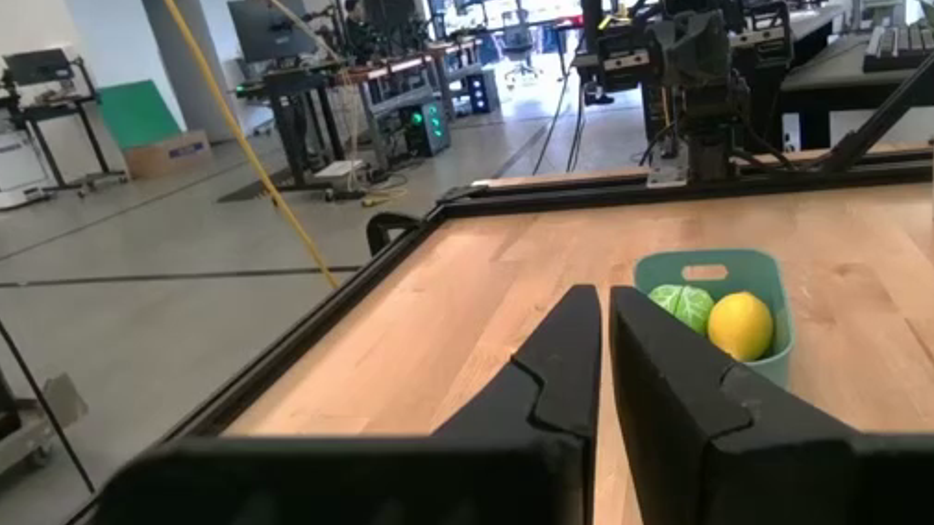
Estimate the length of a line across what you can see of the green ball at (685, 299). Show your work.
True size ~ 4.1 cm
Edges: (664, 285), (709, 317)
Size in pixels = sqrt((709 - 664)**2 + (317 - 285)**2) = 55 px
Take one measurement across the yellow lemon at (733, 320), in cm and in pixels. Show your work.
True size ~ 4.4 cm
Edges: (714, 306), (768, 344)
Size in pixels = sqrt((768 - 714)**2 + (344 - 306)**2) = 66 px
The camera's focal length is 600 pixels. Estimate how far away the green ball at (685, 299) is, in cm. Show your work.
Distance = focal length * true size / size in pixels = 600 * 4.1 / 55 = 44.7 cm
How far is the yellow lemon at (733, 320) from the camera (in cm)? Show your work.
Distance = focal length * true size / size in pixels = 600 * 4.4 / 66 = 40.0 cm
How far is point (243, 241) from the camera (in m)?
3.992
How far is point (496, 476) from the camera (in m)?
0.035
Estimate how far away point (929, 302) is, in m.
0.455
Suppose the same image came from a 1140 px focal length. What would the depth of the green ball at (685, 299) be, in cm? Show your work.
Distance = focal length * true size / size in pixels = 1140 * 4.1 / 55 = 85.0 cm
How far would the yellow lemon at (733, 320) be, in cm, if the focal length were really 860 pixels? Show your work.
Distance = focal length * true size / size in pixels = 860 * 4.4 / 66 = 57.3 cm
